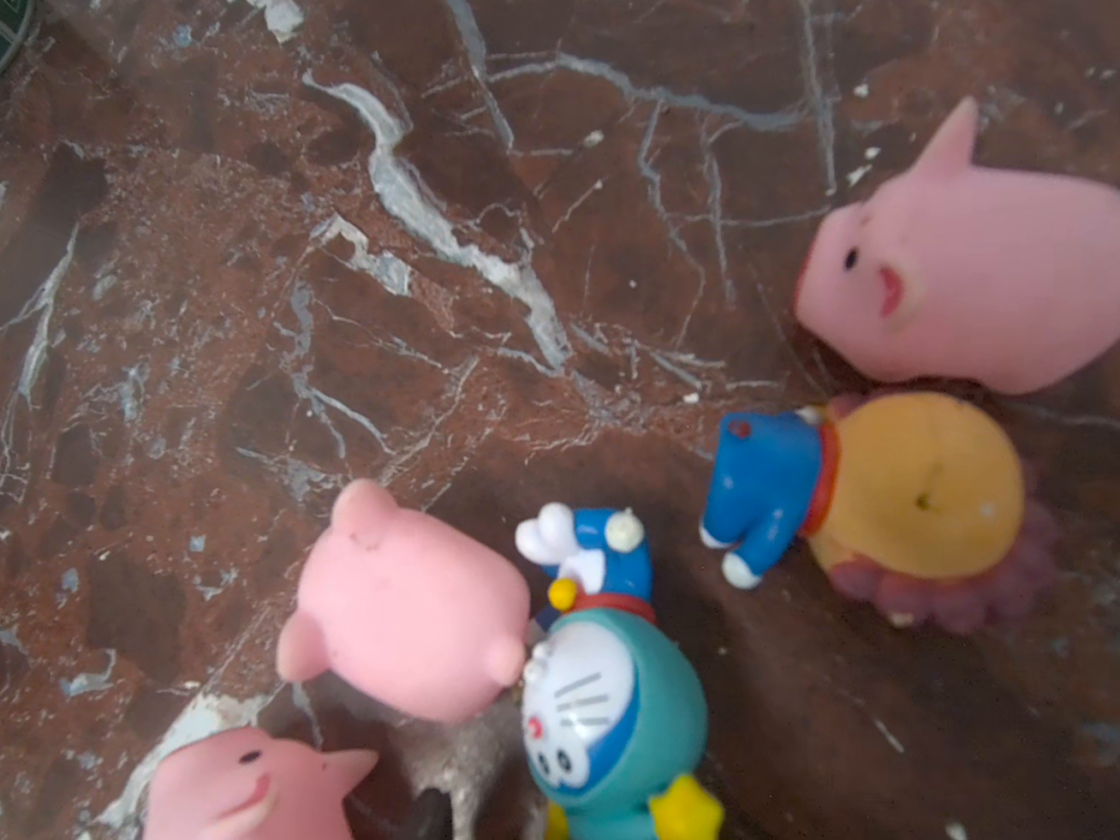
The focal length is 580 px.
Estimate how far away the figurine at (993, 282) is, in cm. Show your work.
Real size ~ 4.0 cm
Endpoints: (873, 195), (1096, 357)
Apparent size = sqrt((1096 - 873)**2 + (357 - 195)**2) = 276 px
Depth = focal length * real size / apparent size = 580 * 4.0 / 276 = 8.4 cm
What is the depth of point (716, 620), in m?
0.104
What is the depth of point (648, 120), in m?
0.137
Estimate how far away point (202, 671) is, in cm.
12.9
